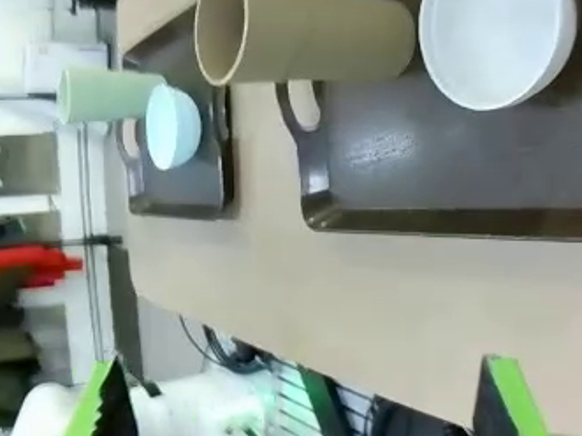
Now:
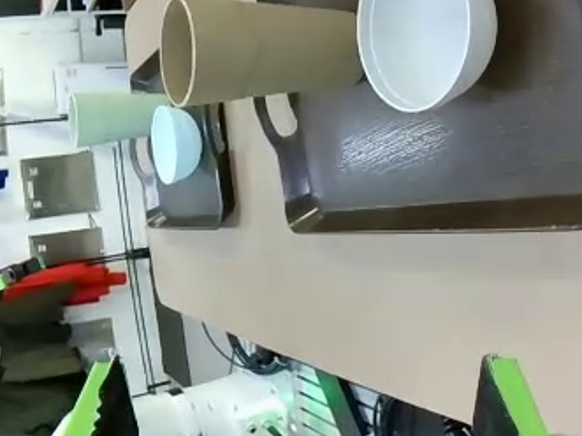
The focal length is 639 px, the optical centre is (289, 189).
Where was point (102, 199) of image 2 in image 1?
[63, 182]
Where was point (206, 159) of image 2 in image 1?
[207, 146]
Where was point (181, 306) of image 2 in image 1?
[161, 298]
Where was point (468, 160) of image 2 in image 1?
[524, 166]
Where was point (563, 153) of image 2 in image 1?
out of view
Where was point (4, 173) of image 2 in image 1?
out of view
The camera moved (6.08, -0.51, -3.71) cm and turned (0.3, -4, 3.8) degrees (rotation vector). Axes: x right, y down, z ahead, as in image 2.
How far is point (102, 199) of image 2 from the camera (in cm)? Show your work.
Same point in image 1: (63, 182)
Lens distortion: too large to triangulate
Estimated depth: about 469.2 cm
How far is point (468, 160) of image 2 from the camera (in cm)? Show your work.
Same point in image 1: (524, 166)
Lens distortion: too large to triangulate
Estimated depth: about 44.5 cm
